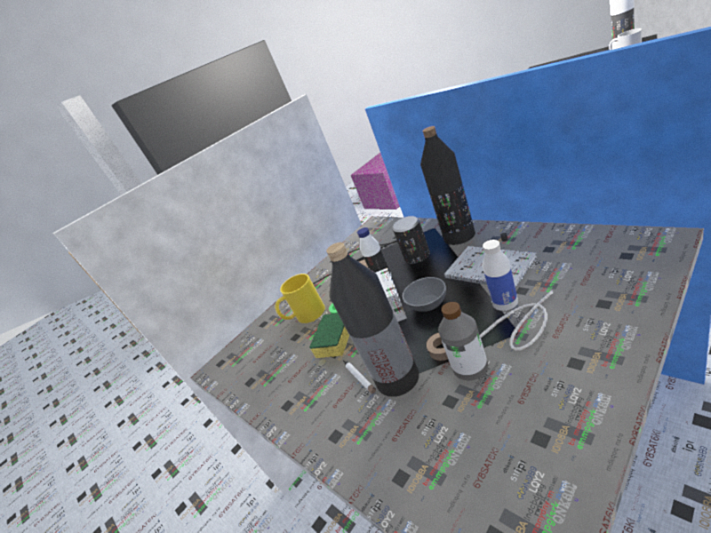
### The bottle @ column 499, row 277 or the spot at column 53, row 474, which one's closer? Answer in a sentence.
Checking the spot at column 53, row 474 against the bottle @ column 499, row 277, the one with less depth is the bottle @ column 499, row 277.

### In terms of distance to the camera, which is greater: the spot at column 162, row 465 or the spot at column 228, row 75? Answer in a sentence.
Comparing the spot at column 228, row 75 and the spot at column 162, row 465, the more distant object is the spot at column 228, row 75.

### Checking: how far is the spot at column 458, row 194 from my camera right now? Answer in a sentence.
Along the camera's viewing axis, the spot at column 458, row 194 is 101 centimetres out.

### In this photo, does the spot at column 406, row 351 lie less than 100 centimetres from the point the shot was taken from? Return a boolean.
True

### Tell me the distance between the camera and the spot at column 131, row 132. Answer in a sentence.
In this image, the depth of the spot at column 131, row 132 is roughly 189 centimetres.

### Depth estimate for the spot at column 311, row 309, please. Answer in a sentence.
The spot at column 311, row 309 lies at roughly 103 centimetres from the camera.

